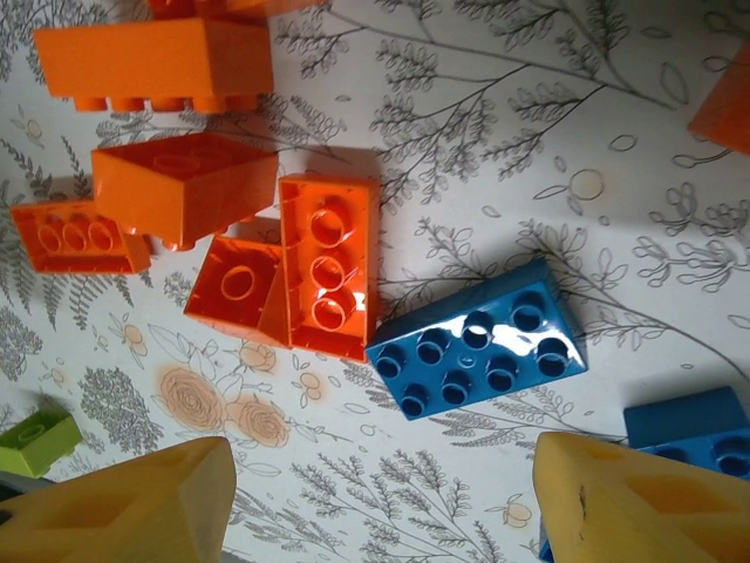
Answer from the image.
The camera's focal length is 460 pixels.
Which way do you tap the green lego located at 48,436, left or right in this view, to open the gap between it and the larger blue brick located at 504,334? left
If this photo were turned upside down, which would then appear higher in it: the larger blue brick located at 504,334 or the blue lego located at 701,428? the blue lego
If this photo were converted to a disparity image with closer points shown lighter, which would be darker, the green lego located at 48,436 or the blue lego located at 701,428? the green lego
Suppose a depth sensor read the green lego located at 48,436 as exactly as far away as the blue lego located at 701,428, and the reading for the blue lego located at 701,428 was accurate. Was the reading for the green lego located at 48,436 too high or too low? too low
Suppose the frame gets spun around a half turn. Would the larger blue brick located at 504,334 then be to the right or left of the blue lego located at 701,428? right
To grab the green lego located at 48,436, should the gripper move toward the left or right side of the image? left
